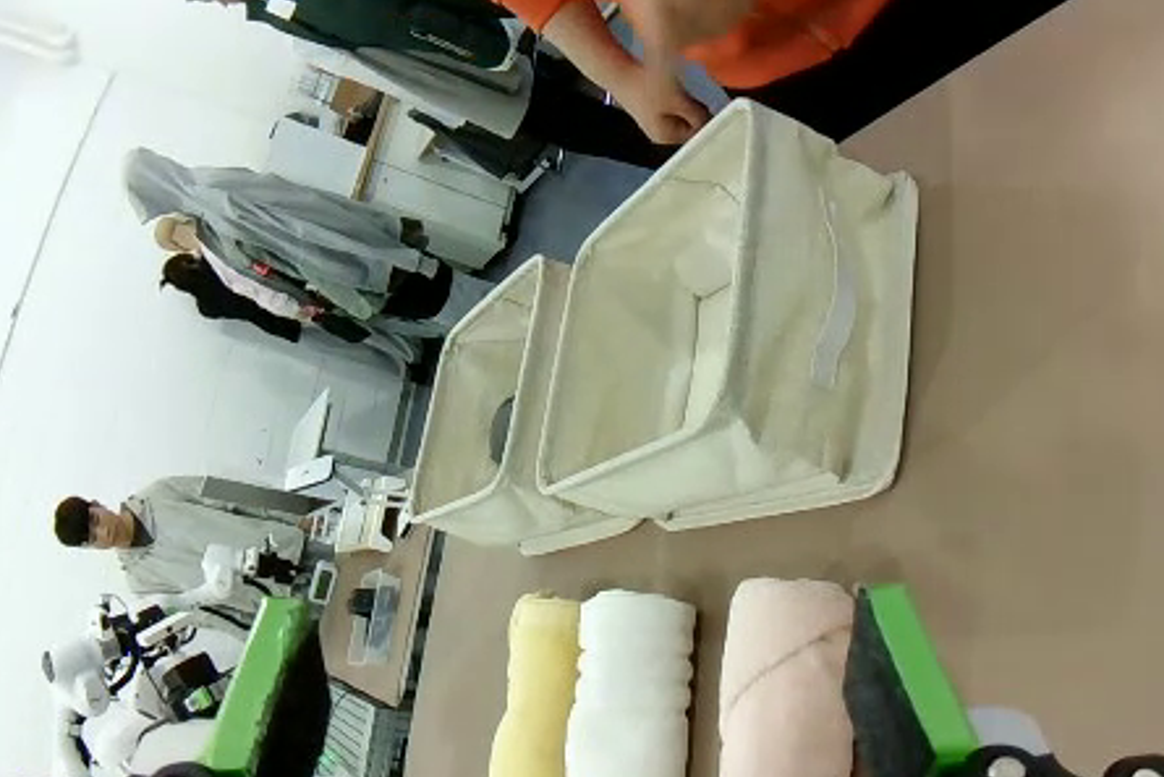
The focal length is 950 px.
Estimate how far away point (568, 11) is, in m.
0.910
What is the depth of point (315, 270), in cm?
270.1
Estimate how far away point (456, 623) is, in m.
1.166
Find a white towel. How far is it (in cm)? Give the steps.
Pixel: (629, 725)
Endpoints: (566, 734), (685, 748)
Apparent span = √((685 − 566)² + (748 − 734)²) = 120 px
Real span ≈ 8.3 cm
Distance = focal length × real span / apparent span = 950 × 8.3 / 120 = 65.7 cm
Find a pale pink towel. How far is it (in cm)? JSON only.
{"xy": [783, 754], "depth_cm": 47.2}
